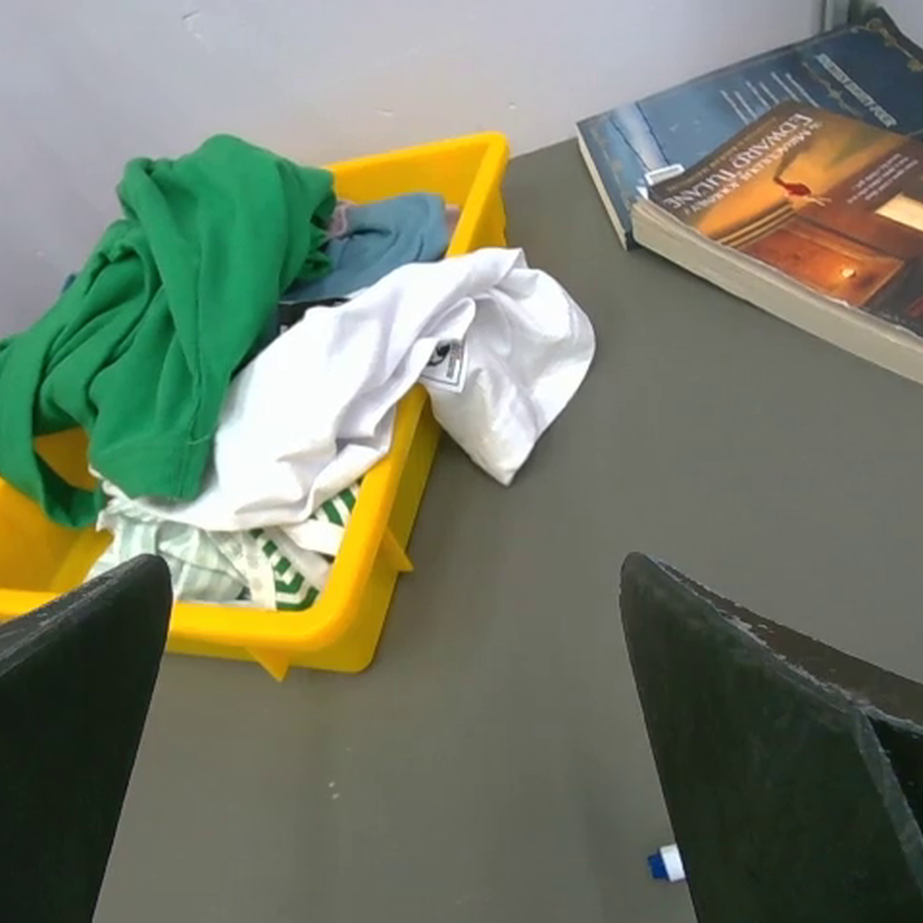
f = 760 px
For the gripper to line itself up with the yellow bin at x=4, y=562, does it need to move left or right?
Answer: Left
Which direction must the green cloth at x=133, y=356 be moved, horizontally, to be centred in the photograph?
Answer: Right
Toward the green cloth at x=133, y=356 in the image: is the yellow bin at x=4, y=562 moved up or down?
Answer: Up
